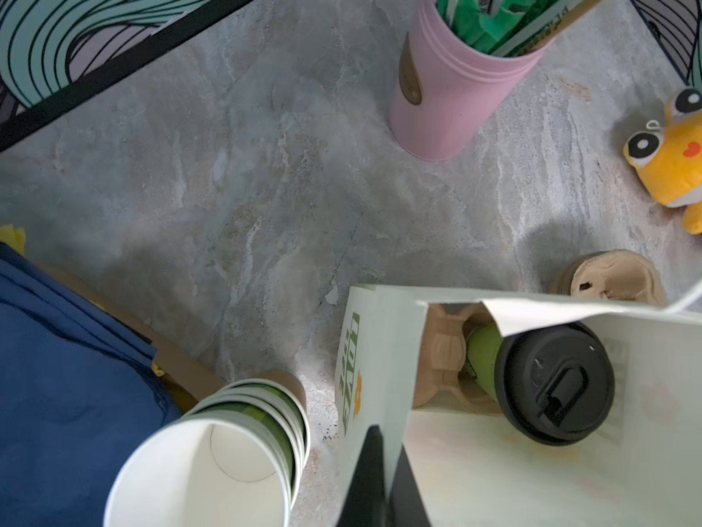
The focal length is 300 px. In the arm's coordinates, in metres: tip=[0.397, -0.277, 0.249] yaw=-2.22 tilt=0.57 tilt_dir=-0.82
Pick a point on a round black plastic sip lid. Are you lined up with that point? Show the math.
Round black plastic sip lid: at (553, 374)
Going straight down, the gripper lands at: (351, 341)
Error right in the picture ≈ 0.129 m
Error up in the picture ≈ -0.004 m
Picture right, in the arm's axes = (cos(yaw), sin(yaw)) = (cos(-2.22), sin(-2.22)) = (-0.605, -0.797)
Picture up, in the arm's axes = (-sin(yaw), cos(yaw)) = (0.797, -0.605)
Move = error right × picture right + error up × picture up = 0.129 × (-0.605, -0.797) + (-0.004) × (0.797, -0.605) = (-0.081, -0.100) m
Target = tip + move = (0.397, -0.277) + (-0.081, -0.100) = (0.316, -0.377) m
Distance to move = √((-0.081)² + (-0.100)²) = 0.129 m
Lined up (within 0.02 m)? 0.129 ≥ 0.02, so no
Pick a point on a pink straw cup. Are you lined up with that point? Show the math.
Pink straw cup: at (453, 83)
Going straight down, the gripper lands at: (351, 341)
Error right in the picture ≈ 0.074 m
Error up in the picture ≈ 0.200 m
Picture right, in the arm's axes = (cos(yaw), sin(yaw)) = (cos(-2.22), sin(-2.22)) = (-0.605, -0.797)
Picture up, in the arm's axes = (-sin(yaw), cos(yaw)) = (0.797, -0.605)
Move = error right × picture right + error up × picture up = 0.074 × (-0.605, -0.797) + 0.200 × (0.797, -0.605) = (0.115, -0.180) m
Target = tip + move = (0.397, -0.277) + (0.115, -0.180) = (0.512, -0.457) m
Distance to move = √(0.115² + (-0.180)²) = 0.214 m
Lined up (within 0.02 m)? 0.214 ≥ 0.02, so no
